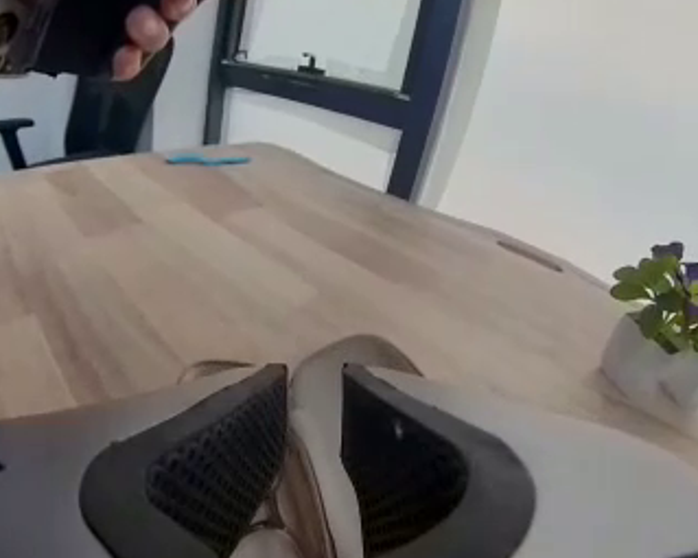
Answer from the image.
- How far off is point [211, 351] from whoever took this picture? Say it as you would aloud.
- Ten inches
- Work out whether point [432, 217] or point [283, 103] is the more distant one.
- Point [283, 103]
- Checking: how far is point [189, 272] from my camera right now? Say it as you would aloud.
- Twelve inches
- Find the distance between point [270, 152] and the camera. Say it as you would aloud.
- Twenty-nine inches
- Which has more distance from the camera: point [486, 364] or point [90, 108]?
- Point [90, 108]
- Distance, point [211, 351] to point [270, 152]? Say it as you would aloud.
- Twenty-four inches
